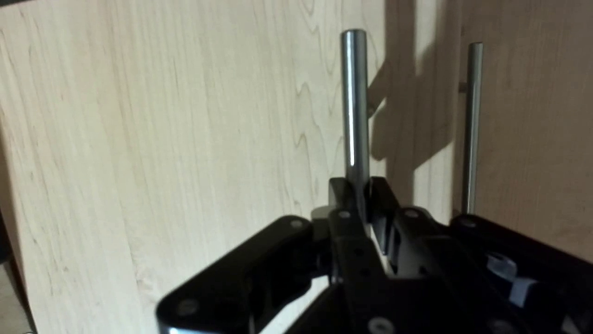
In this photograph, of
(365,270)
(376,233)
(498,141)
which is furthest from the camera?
(498,141)

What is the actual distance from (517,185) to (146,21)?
387 millimetres

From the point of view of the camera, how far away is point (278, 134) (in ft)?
1.042

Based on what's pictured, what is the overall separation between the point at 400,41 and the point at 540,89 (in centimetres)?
15.0

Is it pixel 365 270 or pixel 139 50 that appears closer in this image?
pixel 365 270

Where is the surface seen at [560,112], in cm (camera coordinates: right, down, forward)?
(25.8, -5.5, 33.5)

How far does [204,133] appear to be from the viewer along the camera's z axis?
315mm

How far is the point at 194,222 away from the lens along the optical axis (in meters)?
0.336

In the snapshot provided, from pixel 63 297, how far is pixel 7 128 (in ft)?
0.575

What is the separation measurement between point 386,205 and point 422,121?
0.689ft

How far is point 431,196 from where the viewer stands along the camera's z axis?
34.0 centimetres

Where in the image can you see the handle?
(356, 106)

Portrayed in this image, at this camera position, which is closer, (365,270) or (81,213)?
(365,270)

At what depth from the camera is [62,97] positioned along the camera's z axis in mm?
304

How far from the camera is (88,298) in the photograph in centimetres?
35.0

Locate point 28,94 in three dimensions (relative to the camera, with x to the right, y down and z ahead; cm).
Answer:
(-24.1, -6.5, 30.3)

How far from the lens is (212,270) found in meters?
0.096

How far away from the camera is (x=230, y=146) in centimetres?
31.9
